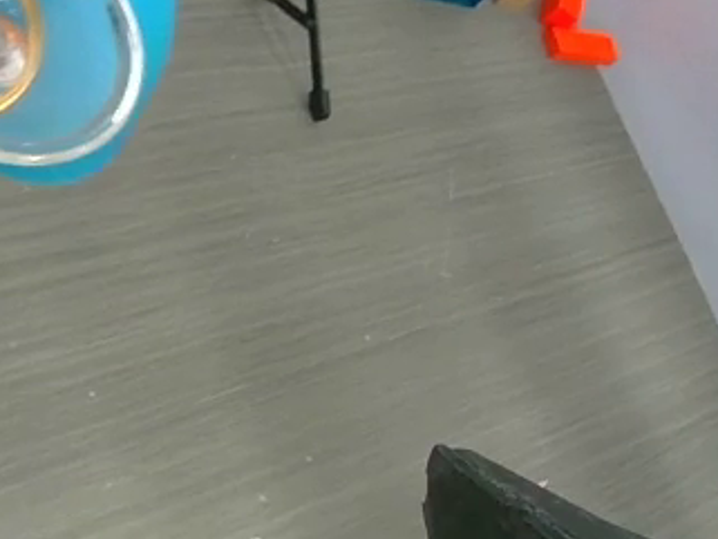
From where this photo was taken, how far away is point (710, 511) (mm)? Leave out the unit. 811
In this image, which is closer: point (546, 273) or point (314, 298)? point (314, 298)
Along the viewing direction, how far away is point (235, 32) (mm)? Leave out the unit. 711
In three-dimensional space, how far apart are point (235, 32) and point (687, 484) (mm)? Leave out the unit. 492
distance point (578, 294) and point (546, 273)
[mm] Leave out the unit. 33
How much farther off is point (578, 294) than point (314, 479) (mm)? Leave out the unit. 214
Point (710, 511) from point (314, 479), distance (mm)? Leave out the unit. 366
